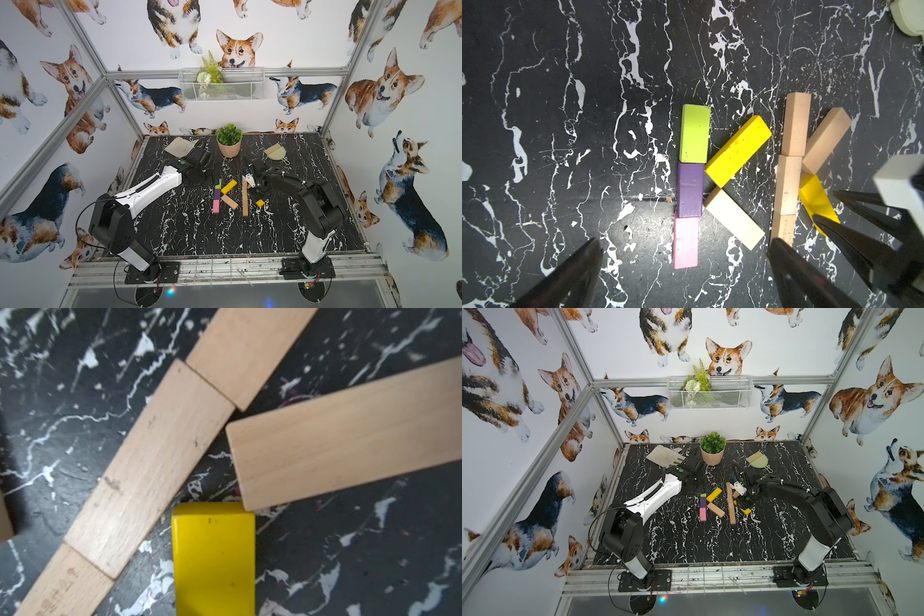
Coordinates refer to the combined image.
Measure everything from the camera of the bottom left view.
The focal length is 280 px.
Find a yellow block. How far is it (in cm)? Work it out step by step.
Pixel: (214, 565)
Endpoints: (176, 610), (255, 610)
Size in the image = 255 - 176 = 79 px
Actual size ≈ 2.7 cm
Depth = focal length * actual size / size in the image = 280 * 2.7 / 79 = 9.6 cm
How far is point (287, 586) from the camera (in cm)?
11.7
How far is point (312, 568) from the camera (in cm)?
11.5
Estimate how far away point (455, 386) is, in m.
0.087
